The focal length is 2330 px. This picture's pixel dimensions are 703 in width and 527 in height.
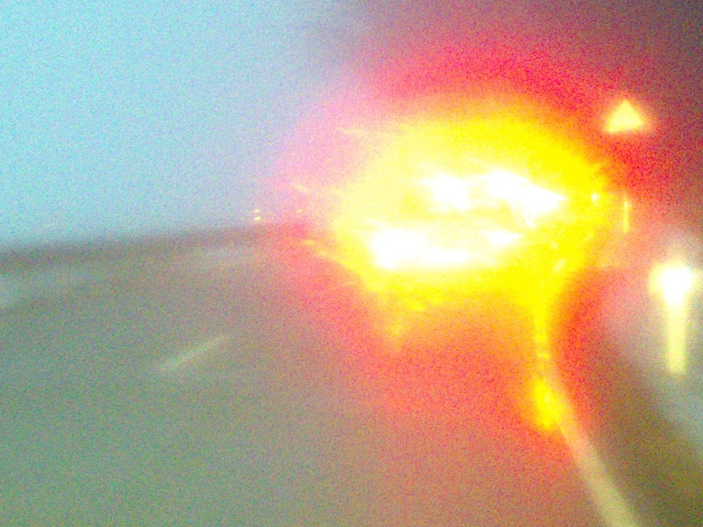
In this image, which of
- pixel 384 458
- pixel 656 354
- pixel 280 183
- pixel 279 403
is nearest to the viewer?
pixel 384 458

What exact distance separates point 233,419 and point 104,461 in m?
2.17

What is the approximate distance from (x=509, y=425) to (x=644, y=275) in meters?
3.35

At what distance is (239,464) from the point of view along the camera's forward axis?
1248cm

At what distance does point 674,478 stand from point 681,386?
4.09m

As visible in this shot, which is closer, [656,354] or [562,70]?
[656,354]

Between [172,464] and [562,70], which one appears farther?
[562,70]

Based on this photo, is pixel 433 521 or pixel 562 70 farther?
pixel 562 70

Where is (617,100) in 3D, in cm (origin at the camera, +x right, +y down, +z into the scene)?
(485, -295, 4242)

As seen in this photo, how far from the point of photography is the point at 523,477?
11908 millimetres

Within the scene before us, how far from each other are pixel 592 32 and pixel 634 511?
32392 millimetres

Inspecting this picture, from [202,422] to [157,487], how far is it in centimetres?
281

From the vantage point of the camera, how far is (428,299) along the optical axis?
2790cm

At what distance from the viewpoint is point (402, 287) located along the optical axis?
2783 cm

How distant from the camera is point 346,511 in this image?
34.6ft

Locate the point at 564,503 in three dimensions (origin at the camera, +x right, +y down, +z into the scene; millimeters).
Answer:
(992, 1112, 10911)

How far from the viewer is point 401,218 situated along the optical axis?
91.8 ft

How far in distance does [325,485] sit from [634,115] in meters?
31.8

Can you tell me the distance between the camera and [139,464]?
12371mm

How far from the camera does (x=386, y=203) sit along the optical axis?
28034 mm

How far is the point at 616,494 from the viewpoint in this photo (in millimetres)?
11380

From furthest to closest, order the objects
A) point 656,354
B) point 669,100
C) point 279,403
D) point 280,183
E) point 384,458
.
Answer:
point 280,183
point 669,100
point 656,354
point 279,403
point 384,458

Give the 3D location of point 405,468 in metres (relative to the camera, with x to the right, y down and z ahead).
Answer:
(0.28, 1.05, 12.11)
